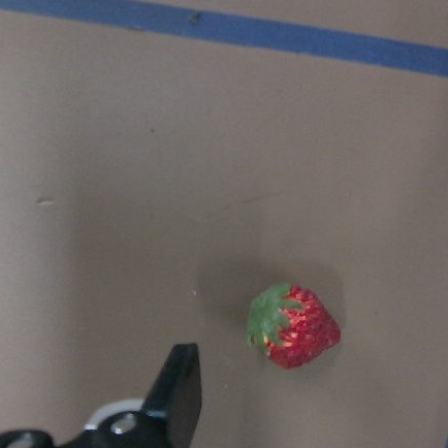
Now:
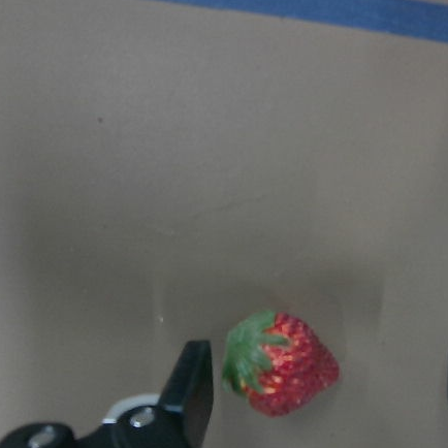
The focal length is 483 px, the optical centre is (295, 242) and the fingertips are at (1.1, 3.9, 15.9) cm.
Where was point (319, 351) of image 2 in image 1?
[325, 315]
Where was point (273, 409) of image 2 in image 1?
[289, 360]
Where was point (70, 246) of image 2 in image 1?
[122, 232]
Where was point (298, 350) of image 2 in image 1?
[310, 312]
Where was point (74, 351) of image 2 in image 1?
[121, 320]
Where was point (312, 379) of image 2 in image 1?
[320, 336]
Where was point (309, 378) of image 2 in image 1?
[318, 335]
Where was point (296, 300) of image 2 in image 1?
[306, 275]
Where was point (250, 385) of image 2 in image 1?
[271, 340]
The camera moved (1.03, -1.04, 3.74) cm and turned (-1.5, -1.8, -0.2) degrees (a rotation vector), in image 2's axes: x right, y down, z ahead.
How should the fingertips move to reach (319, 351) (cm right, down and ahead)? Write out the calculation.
Match in image 1: (325, 315)
Lens distortion: small
Corrected for the turn = (325, 315) rotated by (1.5, 1.8, 0.2) degrees = (340, 302)
Disparity in y = 302 - 351 = -49 px
Pixels from centre = 302 - 242 = 60 px
Depth = (focal length · move down - pixels from centre · move ahead) / disparity = (483 · (-1.04) - 60 · 3.74) / (-49) = (-502.32 - 224.4) / (-49) = -726.72 / (-49) = 14.8 cm
Right of the camera = (x - centre x) · depth / focal length = (319 - 295) · 14.8 / 483 = 0.7 cm
Down from the camera = (y - centre y) · depth / focal length = (351 - 242) · 14.8 / 483 = 3.3 cm
Offset = (right, down, depth) - fingertips = (0.7, 3.3, 14.8) - (1.1, 3.9, 15.9) = (-0.4, -0.6, -1.1) cm
If I closed now, would that point be between the fingertips? yes
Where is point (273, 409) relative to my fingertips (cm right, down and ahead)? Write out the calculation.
Match in image 1: (289, 360)
Lens distortion: small
Corrected for the turn = (289, 360) rotated by (1.5, 1.8, 0.2) degrees = (304, 347)
Disparity in y = 347 - 409 = -62 px
Pixels from centre = 347 - 242 = 105 px
Depth = (focal length · move down - pixels from centre · move ahead) / disparity = (483 · (-1.04) - 105 · 3.74) / (-62) = (-502.32 - 392.7) / (-62) = -895.02 / (-62) = 14.4 cm
Right of the camera = (x - centre x) · depth / focal length = (273 - 295) · 14.4 / 483 = -0.7 cm
Down from the camera = (y - centre y) · depth / focal length = (409 - 242) · 14.4 / 483 = 5.0 cm
Offset = (right, down, depth) - fingertips = (-0.7, 5.0, 14.4) - (1.1, 3.9, 15.9) = (-1.8, 1.1, -1.5) cm
If I closed now, would that point be between the fingertips? yes
